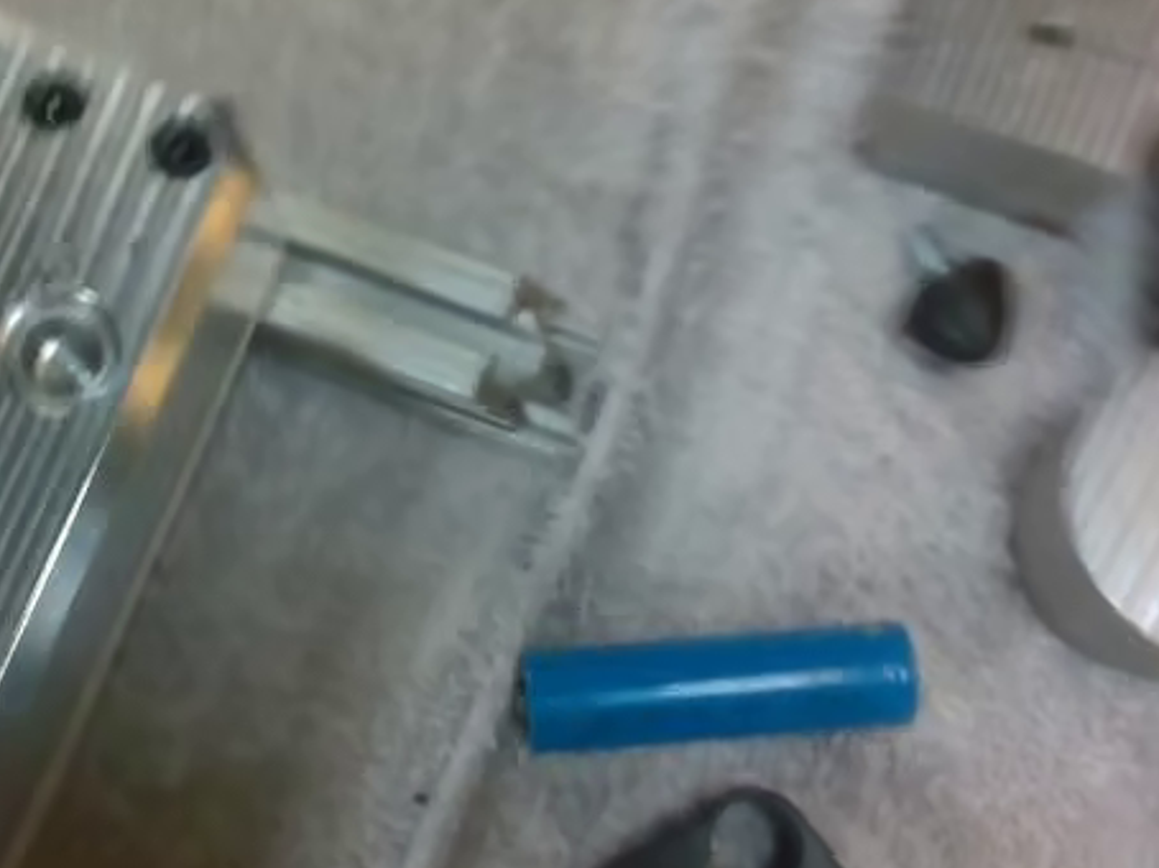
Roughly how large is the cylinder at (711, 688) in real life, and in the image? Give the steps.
Real size: about 6.4 cm
Edge pixels: (521, 703), (918, 672)
Size in the image = sqrt((918 - 521)^2 + (703 - 672)^2) = 398 px
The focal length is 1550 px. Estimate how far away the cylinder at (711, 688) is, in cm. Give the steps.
Distance = focal length * real size / size in the image = 1550 * 6.4 / 398 = 24.9 cm
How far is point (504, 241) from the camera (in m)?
0.281
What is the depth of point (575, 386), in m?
0.271
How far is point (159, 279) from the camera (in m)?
0.225
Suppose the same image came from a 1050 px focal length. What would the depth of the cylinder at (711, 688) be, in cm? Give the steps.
Distance = focal length * real size / size in the image = 1050 * 6.4 / 398 = 16.9 cm
